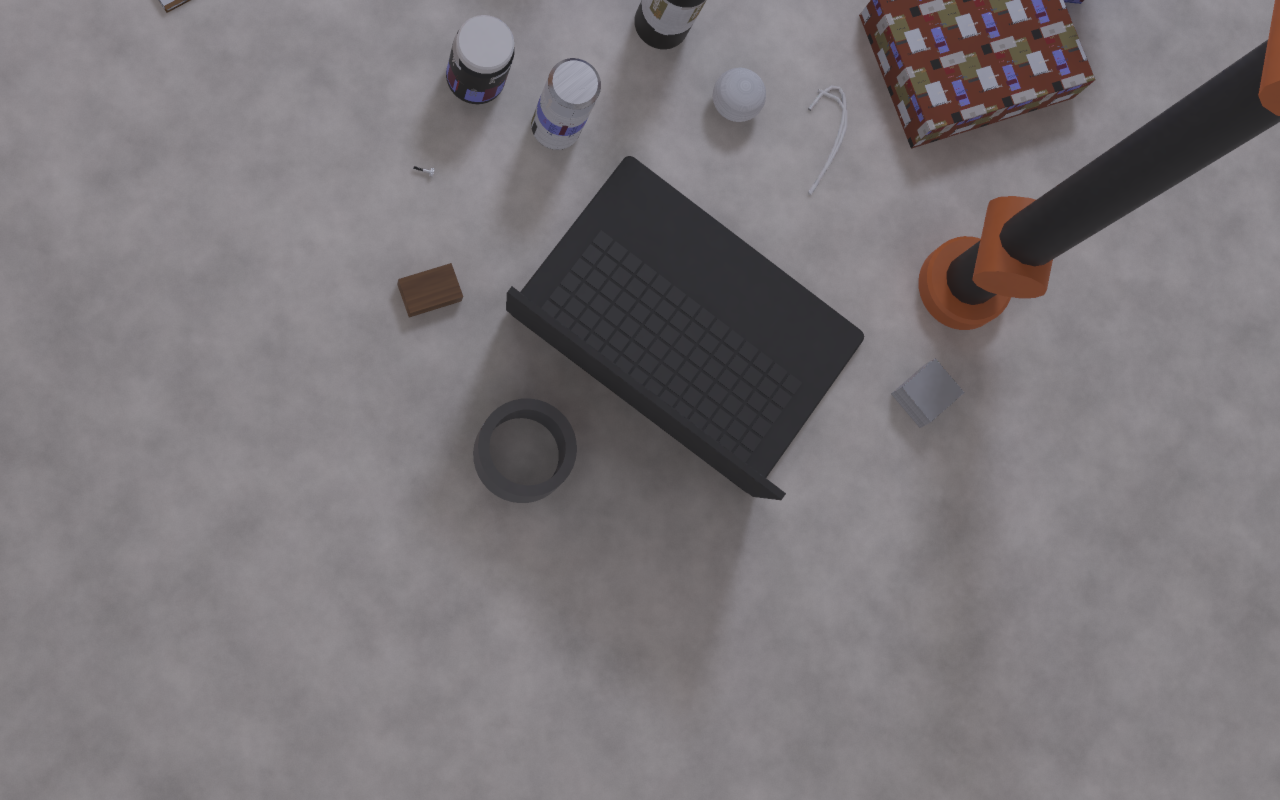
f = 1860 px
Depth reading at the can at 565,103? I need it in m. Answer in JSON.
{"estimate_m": 1.82}
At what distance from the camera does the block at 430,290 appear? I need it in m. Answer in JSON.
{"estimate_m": 1.88}
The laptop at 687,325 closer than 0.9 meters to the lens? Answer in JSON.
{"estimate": false}
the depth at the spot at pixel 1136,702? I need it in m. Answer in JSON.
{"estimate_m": 1.96}
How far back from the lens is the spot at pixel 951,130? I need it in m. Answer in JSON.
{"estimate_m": 2.01}
